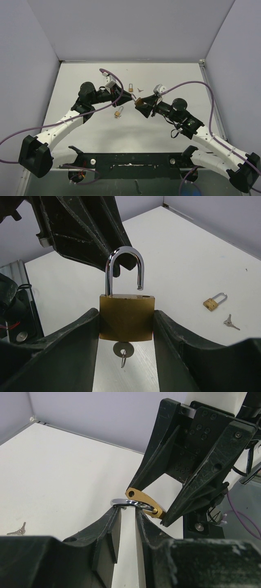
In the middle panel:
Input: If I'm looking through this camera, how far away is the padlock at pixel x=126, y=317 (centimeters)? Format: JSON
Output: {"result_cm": 13.8}
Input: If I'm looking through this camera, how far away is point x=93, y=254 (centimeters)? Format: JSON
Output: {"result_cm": 15.4}
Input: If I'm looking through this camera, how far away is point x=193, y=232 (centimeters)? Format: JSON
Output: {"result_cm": 65.5}
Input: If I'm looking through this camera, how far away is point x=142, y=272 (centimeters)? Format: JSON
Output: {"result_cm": 15.1}
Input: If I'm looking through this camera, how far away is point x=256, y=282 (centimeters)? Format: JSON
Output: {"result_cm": 47.3}
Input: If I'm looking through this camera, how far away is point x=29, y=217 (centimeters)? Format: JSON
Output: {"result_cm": 58.7}
